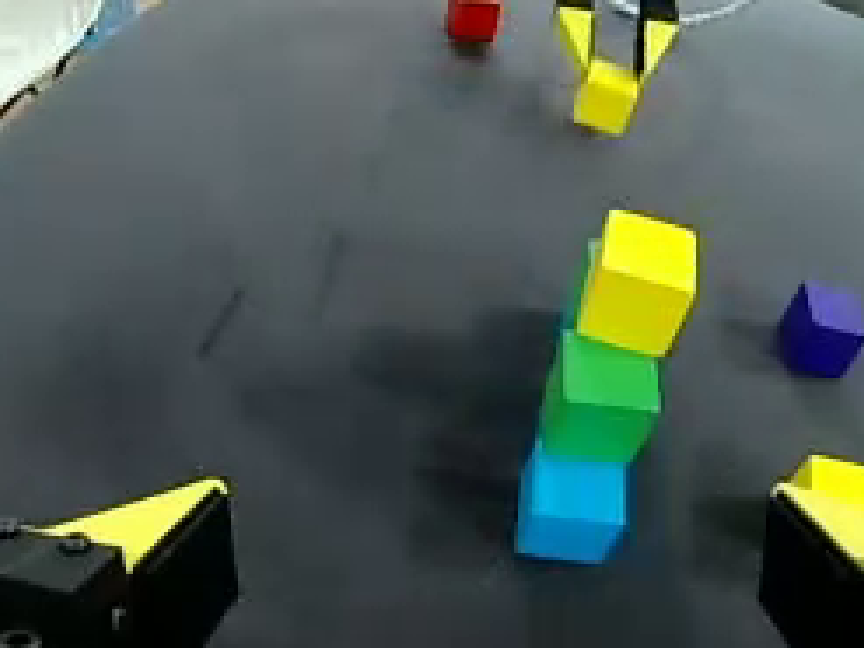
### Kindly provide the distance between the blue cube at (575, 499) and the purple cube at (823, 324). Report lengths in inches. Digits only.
6.1

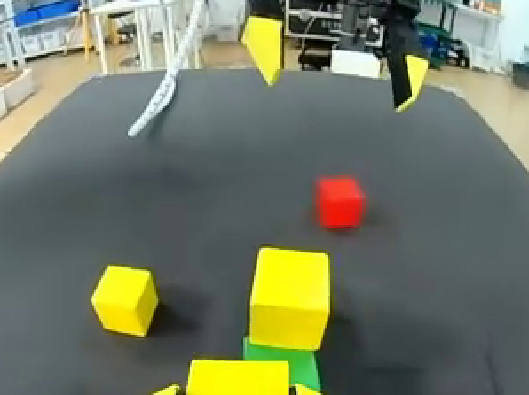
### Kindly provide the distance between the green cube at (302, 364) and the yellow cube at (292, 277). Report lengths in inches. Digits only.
1.5

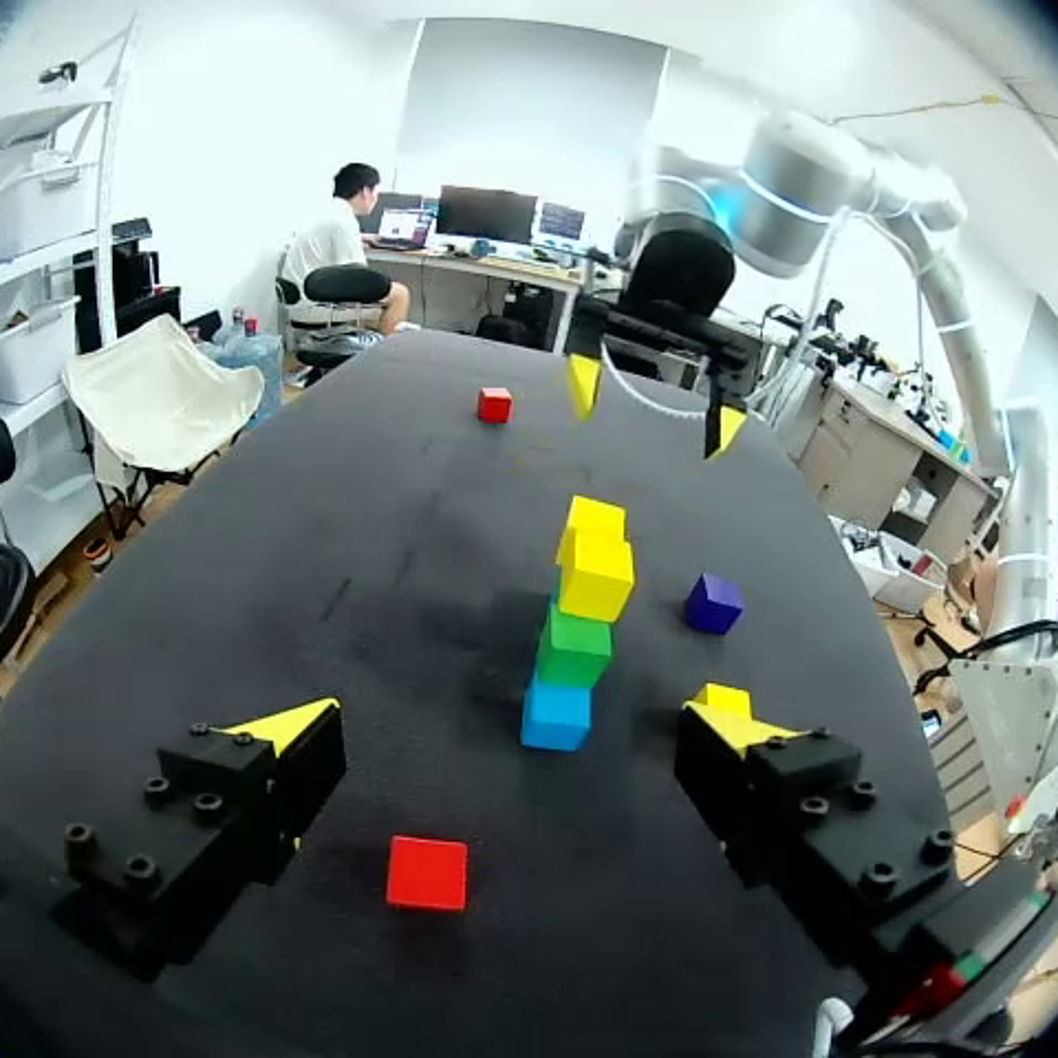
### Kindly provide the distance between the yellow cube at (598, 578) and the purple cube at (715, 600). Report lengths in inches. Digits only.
5.5

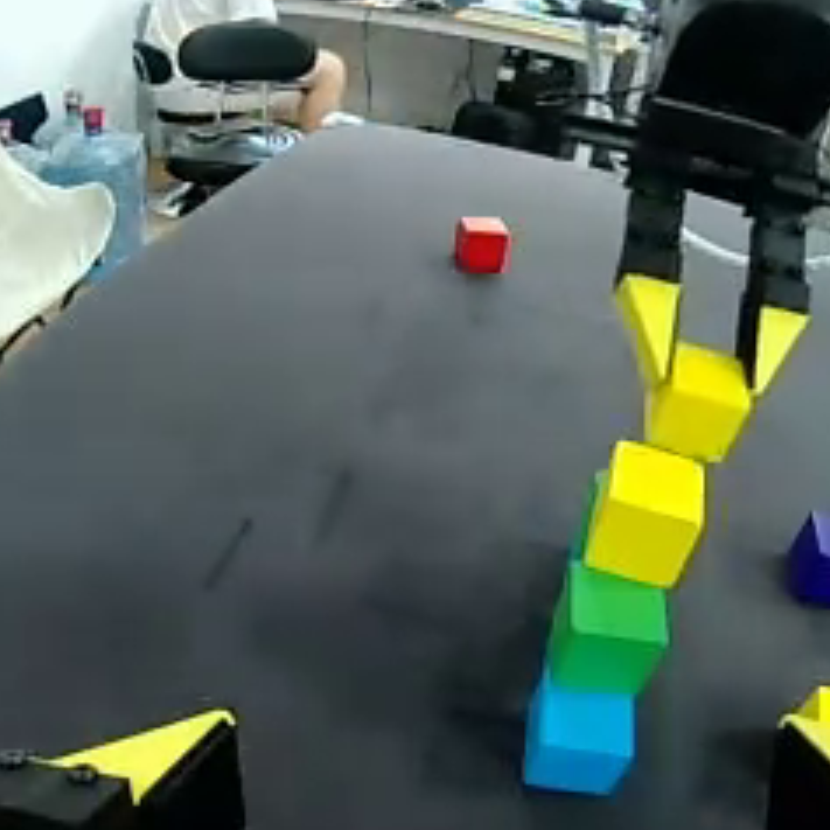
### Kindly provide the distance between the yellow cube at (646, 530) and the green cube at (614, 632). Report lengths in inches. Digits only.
1.3

